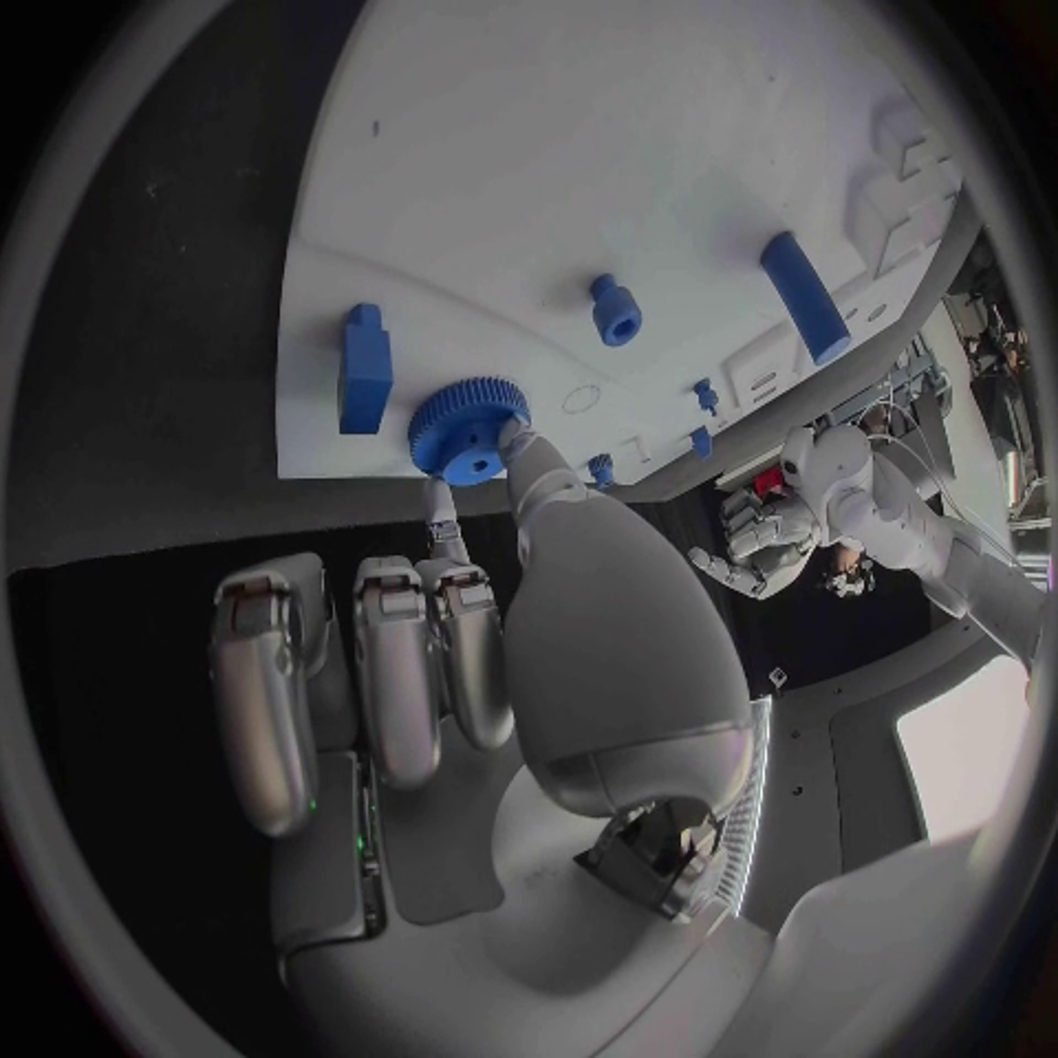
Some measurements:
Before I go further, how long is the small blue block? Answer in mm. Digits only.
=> 31
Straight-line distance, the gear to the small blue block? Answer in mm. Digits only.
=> 65
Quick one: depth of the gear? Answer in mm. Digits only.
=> 130
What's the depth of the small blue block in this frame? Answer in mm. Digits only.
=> 68
